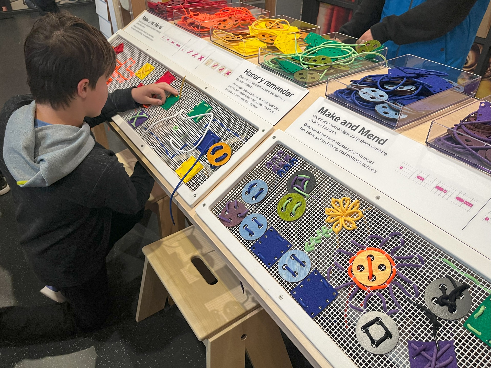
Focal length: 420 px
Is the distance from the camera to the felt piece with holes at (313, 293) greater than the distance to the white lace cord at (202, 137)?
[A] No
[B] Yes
A

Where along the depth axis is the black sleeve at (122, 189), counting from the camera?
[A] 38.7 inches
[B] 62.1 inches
A

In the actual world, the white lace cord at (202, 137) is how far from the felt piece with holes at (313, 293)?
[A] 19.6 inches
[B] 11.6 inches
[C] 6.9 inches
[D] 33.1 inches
A

